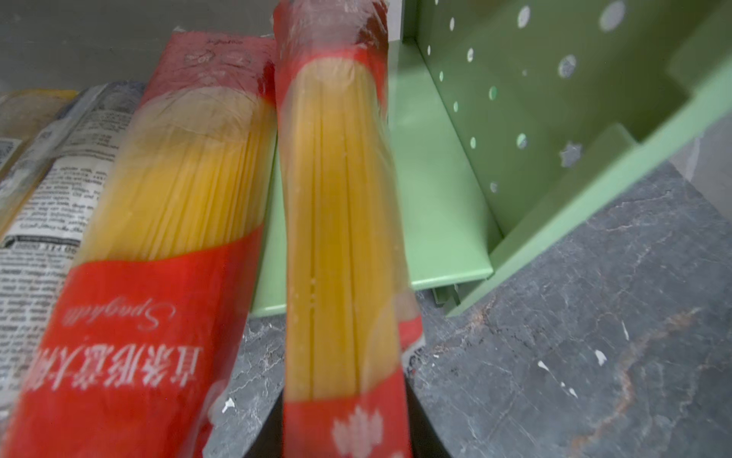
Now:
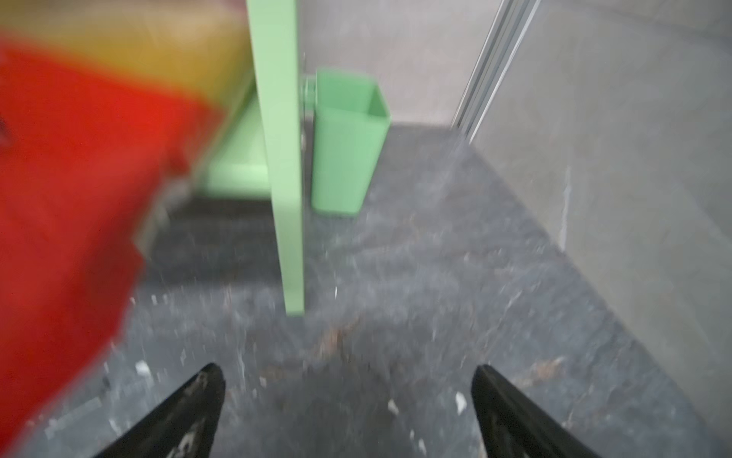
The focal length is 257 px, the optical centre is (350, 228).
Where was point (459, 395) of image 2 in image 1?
[598, 351]
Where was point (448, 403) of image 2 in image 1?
[590, 359]
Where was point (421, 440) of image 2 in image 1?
[571, 388]
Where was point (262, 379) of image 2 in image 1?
[435, 355]
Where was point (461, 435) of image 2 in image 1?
[605, 382]
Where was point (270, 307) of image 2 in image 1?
[421, 297]
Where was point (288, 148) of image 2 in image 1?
moved
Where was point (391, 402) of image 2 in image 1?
[540, 362]
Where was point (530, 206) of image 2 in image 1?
hidden
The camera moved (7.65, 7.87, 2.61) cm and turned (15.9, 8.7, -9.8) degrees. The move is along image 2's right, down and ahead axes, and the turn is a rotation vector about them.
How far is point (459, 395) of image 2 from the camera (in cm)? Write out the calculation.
Match in image 1: (598, 351)
Lens distortion: small, but non-square pixels can throw off triangulation
Depth by eye ≈ 17.7 cm
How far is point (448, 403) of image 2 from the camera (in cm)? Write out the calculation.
Match in image 1: (590, 359)
Lens distortion: small, but non-square pixels can throw off triangulation
Depth by eye ≈ 17.3 cm
